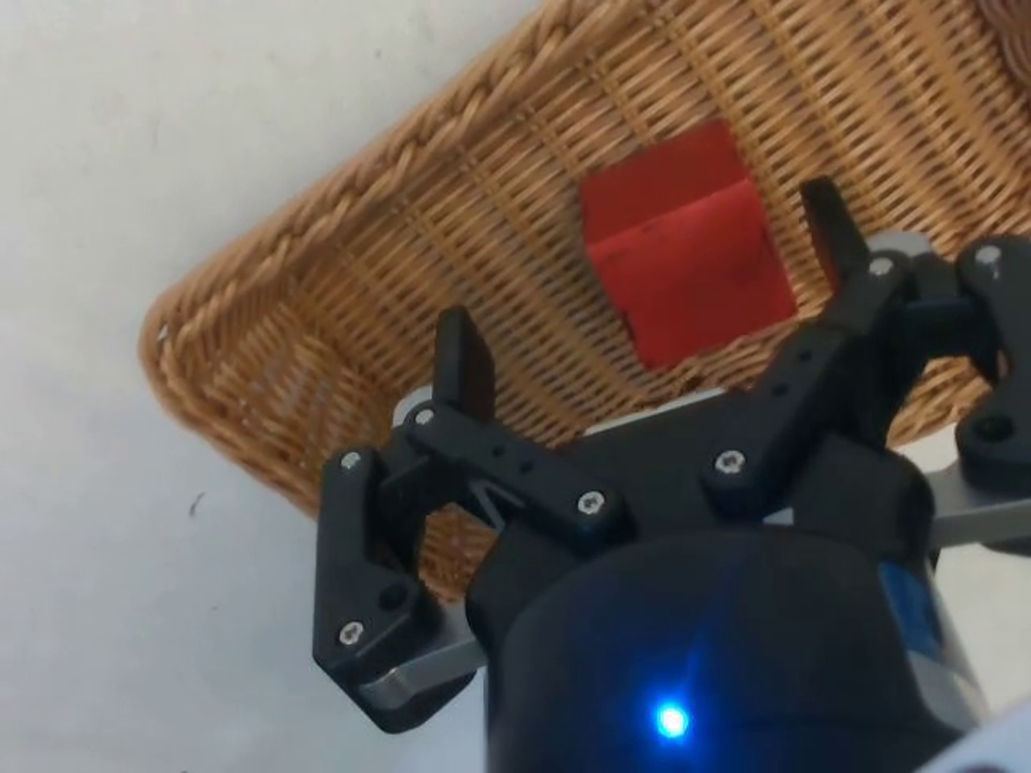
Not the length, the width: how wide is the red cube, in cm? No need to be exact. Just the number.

5

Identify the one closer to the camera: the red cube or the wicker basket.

red cube

